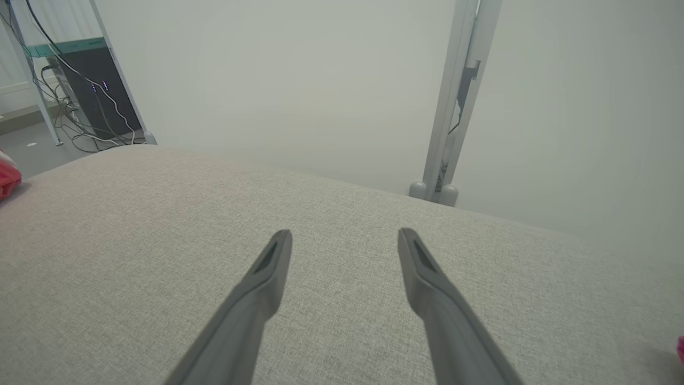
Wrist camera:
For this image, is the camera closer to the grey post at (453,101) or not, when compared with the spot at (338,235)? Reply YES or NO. NO.
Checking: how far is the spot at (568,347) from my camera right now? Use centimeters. Close to 18.4 cm.
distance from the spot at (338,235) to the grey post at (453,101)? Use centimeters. It comes to 40.9 cm.
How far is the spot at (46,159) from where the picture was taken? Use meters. That's 1.398 m.
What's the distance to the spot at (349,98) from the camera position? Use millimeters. Close to 588 mm.
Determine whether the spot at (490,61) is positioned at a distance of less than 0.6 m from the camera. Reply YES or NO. YES.
